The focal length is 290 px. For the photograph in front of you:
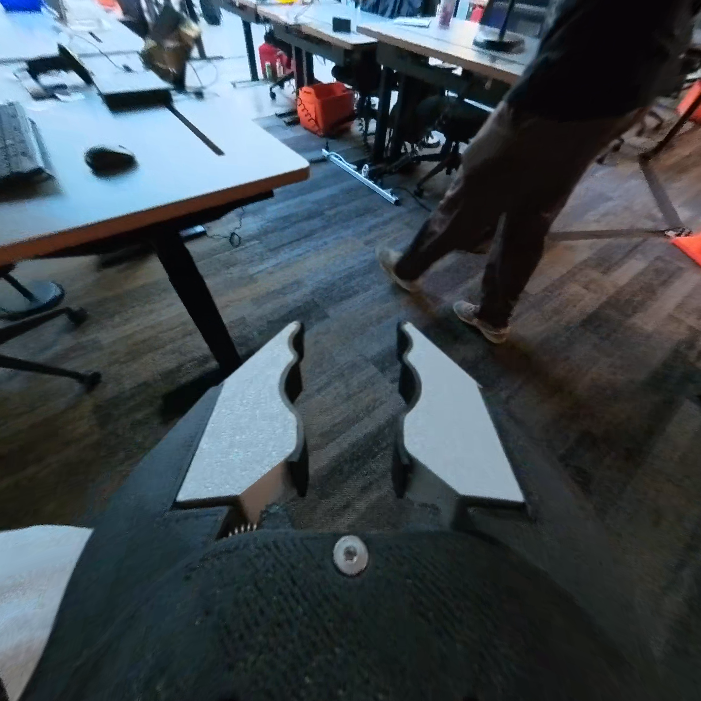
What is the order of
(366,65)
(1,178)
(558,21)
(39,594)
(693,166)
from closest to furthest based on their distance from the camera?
(39,594) → (1,178) → (558,21) → (366,65) → (693,166)

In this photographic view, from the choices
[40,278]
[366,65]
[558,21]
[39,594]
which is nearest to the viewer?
[39,594]

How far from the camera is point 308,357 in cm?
131.4

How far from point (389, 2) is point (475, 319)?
8.552 feet

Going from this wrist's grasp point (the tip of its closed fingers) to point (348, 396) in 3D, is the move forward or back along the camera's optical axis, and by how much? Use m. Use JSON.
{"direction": "forward", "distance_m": 1.062}

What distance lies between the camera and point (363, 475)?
1039mm

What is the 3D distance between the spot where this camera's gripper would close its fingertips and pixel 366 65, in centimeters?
266.6

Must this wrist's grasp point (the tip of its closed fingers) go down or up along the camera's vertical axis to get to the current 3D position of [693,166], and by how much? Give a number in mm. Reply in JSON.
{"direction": "up", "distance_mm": 1661}

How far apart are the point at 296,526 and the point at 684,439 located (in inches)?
60.43

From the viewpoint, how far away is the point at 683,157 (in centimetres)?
277.8

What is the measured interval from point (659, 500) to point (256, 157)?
5.562 feet

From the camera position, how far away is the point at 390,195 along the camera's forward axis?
2.091 meters

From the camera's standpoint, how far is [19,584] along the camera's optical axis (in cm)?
24.3

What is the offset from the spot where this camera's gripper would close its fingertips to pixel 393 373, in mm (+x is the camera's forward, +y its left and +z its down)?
(1135, -188, 114)

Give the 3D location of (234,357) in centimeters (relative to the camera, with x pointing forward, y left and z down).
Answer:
(114.5, 45.1, 2.8)

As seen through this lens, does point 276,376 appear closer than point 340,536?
No

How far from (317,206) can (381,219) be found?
0.453 metres

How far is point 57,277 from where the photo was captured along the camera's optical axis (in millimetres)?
1510

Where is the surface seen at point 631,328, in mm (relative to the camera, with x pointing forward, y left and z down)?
(1505, -1440, -113)

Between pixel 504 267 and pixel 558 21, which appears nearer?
pixel 558 21

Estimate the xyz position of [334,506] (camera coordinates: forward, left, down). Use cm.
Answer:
(98.0, 5.4, 52.0)

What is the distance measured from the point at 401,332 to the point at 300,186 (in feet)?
7.872

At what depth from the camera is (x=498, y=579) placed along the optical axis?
0.154 ft

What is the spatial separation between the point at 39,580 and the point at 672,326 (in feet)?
7.681

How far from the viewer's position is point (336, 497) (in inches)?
39.19

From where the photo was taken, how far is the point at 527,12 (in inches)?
65.31

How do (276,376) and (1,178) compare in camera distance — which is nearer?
(276,376)
